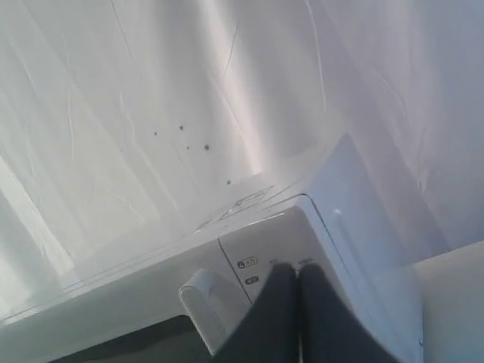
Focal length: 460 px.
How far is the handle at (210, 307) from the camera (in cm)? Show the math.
Physical size ≈ 4.6 cm
Opposite edges: (194, 324), (234, 284)
Apparent size = √((234 - 194)² + (324 - 284)²) = 57 px
Distance from the camera = focal length × physical size / apparent size = 460 × 4.6 / 57 = 37.1 cm
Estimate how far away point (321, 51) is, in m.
0.767
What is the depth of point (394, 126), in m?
0.773
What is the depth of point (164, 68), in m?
0.840
